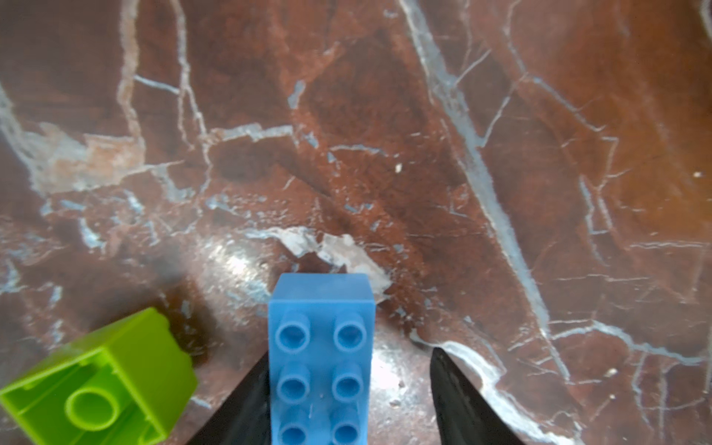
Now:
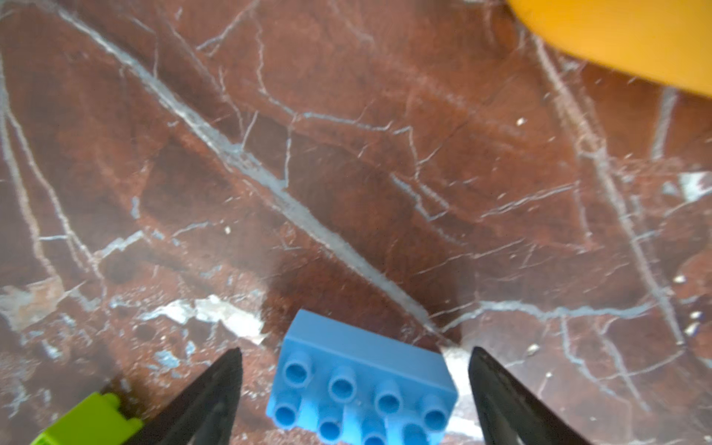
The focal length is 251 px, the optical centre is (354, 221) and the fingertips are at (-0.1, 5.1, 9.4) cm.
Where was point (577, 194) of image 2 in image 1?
[702, 254]
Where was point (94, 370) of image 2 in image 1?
[147, 279]
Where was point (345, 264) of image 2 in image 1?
[500, 249]
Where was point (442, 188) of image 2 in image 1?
[614, 208]
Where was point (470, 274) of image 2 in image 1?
[598, 294]
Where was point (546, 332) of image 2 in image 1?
[627, 361]
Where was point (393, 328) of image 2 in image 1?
[514, 324]
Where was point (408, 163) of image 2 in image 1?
[599, 173]
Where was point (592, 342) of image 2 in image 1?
[654, 378]
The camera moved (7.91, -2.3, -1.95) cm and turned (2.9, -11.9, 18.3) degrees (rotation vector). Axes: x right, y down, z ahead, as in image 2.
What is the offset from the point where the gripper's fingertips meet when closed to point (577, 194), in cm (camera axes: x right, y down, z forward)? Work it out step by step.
Match in image 1: (702, 254)
Lens distortion: small
Without the rotation = (702, 254) rotated by (-2.9, 11.9, -18.3) degrees = (908, 114)
Disparity in x = 908 - 577 = 331 px
Pixels from centre = 908 - 354 = 554 px
Depth = (focal length · move right - pixels from centre · move ahead) / disparity = (251 · 7.91 - 554 · (-1.95)) / 331 = (1985.41 - (-1080.3)) / 331 = 3065.71 / 331 = 9.3 cm
Right of the camera = (x - centre x) · depth / focal length = (577 - 354) · 9.3 / 251 = 8.3 cm
Down from the camera = (y - centre y) · depth / focal length = (194 - 221) · 9.3 / 251 = -1.0 cm
Offset = (right, down, depth) - fingertips = (8.3, -1.0, 9.3) - (-0.1, 5.1, 9.4) = (8.4, -6.1, -0.1) cm
Is that point where the fingertips would close? no
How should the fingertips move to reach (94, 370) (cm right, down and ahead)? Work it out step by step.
Match in image 1: (147, 279)
Lens distortion: small
Without the rotation = (147, 279) rotated by (-2.9, 11.9, -18.3) degrees = (245, 332)
Disparity in x = 245 - 94 = 151 px
Pixels from centre = 245 - 354 = -109 px
Depth = (focal length · move right - pixels from centre · move ahead) / disparity = (251 · 7.91 - (-109) · (-1.95)) / 151 = (1985.41 - 212.55) / 151 = 1772.86 / 151 = 11.7 cm
Right of the camera ≈ -12.2 cm
Down from the camera ≈ 6.5 cm
Offset = (right, down, depth) - fingertips = (-12.2, 6.5, 11.7) - (-0.1, 5.1, 9.4) = (-12.1, 1.4, 2.3) cm
Is that point where the fingertips would close? no
